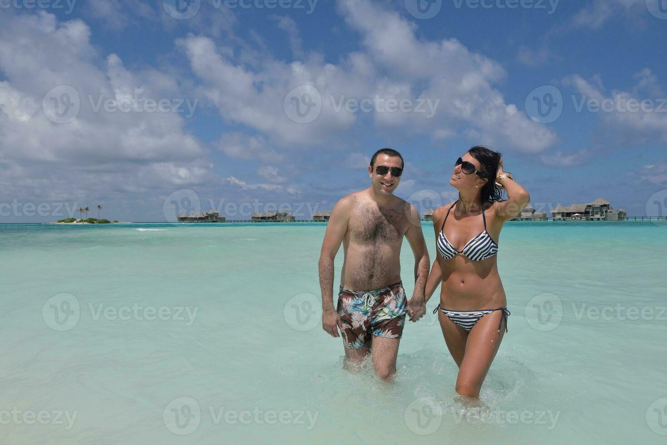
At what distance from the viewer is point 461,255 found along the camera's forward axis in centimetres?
294

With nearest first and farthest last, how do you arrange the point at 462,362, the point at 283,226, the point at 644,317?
the point at 462,362 < the point at 644,317 < the point at 283,226

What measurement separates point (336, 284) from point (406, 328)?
316cm

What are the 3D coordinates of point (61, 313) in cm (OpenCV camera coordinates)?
(-444, 149, 624)

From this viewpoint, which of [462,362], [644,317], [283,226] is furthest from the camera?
[283,226]

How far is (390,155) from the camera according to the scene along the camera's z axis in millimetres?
3223

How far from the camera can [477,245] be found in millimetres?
2818

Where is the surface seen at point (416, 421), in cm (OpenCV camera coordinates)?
(64, 153, 294)

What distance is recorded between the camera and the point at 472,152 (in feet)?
9.33

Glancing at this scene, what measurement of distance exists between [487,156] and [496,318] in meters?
1.19

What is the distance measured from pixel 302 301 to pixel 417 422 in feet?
15.7

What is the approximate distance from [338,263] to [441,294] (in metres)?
9.87

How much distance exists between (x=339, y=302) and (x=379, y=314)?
1.32 feet

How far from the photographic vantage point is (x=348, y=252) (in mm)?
3402

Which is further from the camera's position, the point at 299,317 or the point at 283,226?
the point at 283,226

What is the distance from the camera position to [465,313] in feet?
9.55

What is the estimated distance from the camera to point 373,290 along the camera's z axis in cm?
340

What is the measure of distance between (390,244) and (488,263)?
0.85 metres

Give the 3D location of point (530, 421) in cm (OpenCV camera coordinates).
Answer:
(154, 155, 299)

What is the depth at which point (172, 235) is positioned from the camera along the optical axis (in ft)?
105

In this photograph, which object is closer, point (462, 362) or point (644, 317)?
point (462, 362)

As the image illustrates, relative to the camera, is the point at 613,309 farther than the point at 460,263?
Yes

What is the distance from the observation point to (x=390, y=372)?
3.33 metres
